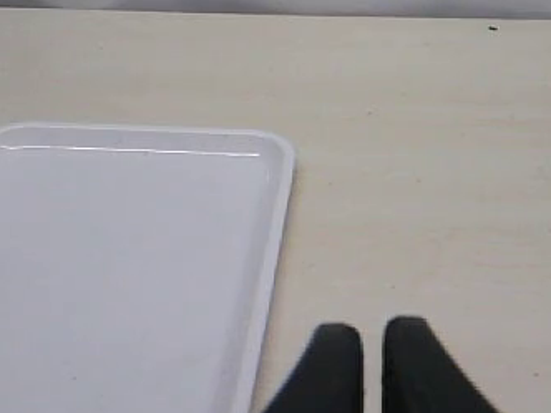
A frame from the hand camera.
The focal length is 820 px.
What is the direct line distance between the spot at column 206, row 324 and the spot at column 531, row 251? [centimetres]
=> That's roughly 16.6 centimetres.
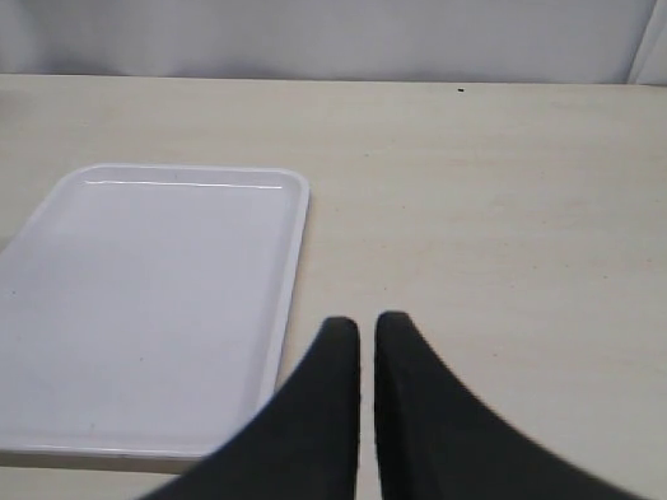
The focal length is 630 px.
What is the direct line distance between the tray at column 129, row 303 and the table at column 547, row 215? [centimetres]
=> That's roughly 29.4 centimetres.
